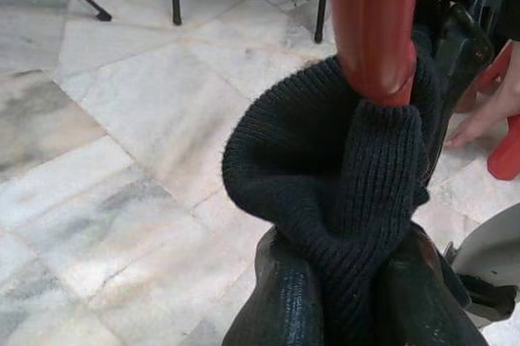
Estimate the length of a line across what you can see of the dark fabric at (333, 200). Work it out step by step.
Physical size ≈ 4.1 cm
Opposite edges: (222, 165), (408, 224)
Size in pixels = √((408 − 222)² + (224 − 165)²) = 195 px
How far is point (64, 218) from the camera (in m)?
0.818
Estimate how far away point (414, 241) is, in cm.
7.5
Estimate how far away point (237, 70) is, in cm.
103.3
